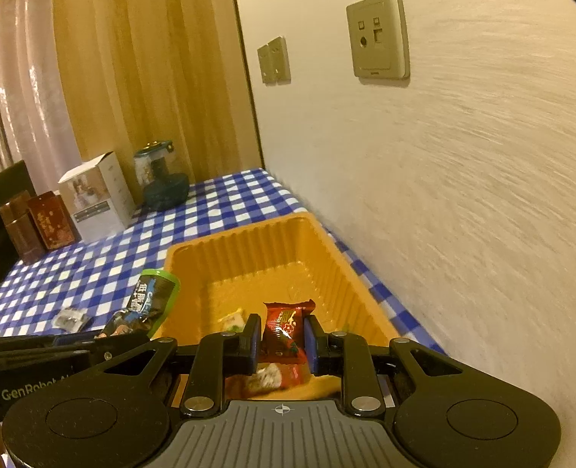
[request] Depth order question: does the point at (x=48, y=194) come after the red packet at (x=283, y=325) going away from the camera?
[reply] Yes.
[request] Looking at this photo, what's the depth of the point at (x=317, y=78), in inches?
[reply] From the viewpoint of this photo, the point at (x=317, y=78) is 14.3 in away.
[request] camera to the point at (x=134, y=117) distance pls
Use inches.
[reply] In this image, the depth of the point at (x=134, y=117) is roughly 25.0 in.
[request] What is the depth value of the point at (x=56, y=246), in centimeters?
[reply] The camera is separated from the point at (x=56, y=246) by 59.8 cm.
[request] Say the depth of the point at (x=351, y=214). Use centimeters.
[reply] The point at (x=351, y=214) lies at roughly 39.8 cm from the camera.
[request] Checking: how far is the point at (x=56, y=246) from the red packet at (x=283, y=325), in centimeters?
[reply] The actual distance between the point at (x=56, y=246) and the red packet at (x=283, y=325) is close to 78.8 cm.
